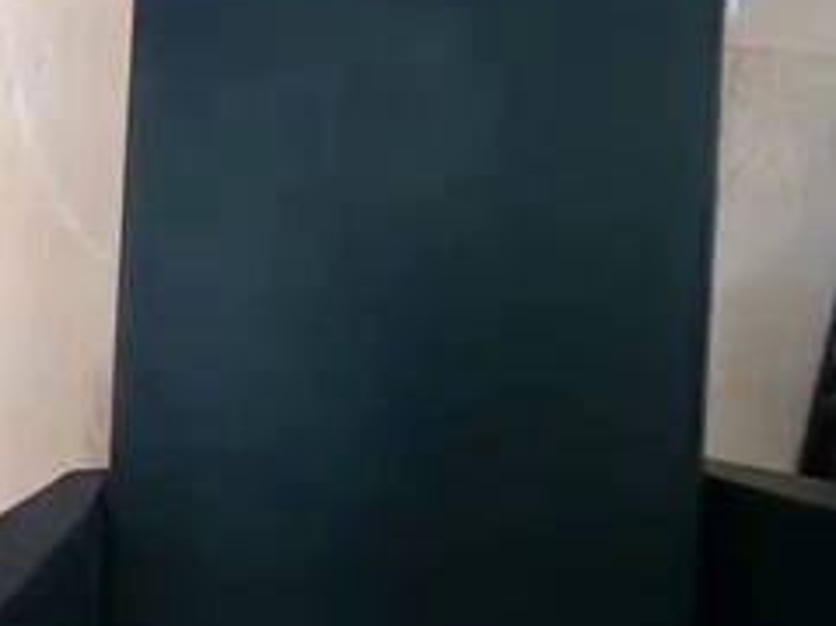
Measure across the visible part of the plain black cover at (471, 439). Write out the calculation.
Physical size ≈ 4.9 cm
Edges: (117, 422), (696, 451)
Size in pixels = √((696 − 117)² + (451 − 422)²) = 580 px
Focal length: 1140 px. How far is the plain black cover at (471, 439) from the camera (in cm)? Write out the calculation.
Distance = focal length × physical size / size in pixels = 1140 × 4.9 / 580 = 9.6 cm
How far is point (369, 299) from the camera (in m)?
0.097
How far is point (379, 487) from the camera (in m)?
0.097
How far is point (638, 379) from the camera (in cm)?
9.4
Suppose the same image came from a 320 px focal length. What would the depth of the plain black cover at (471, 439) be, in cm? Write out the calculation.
Distance = focal length × physical size / size in pixels = 320 × 4.9 / 580 = 2.7 cm
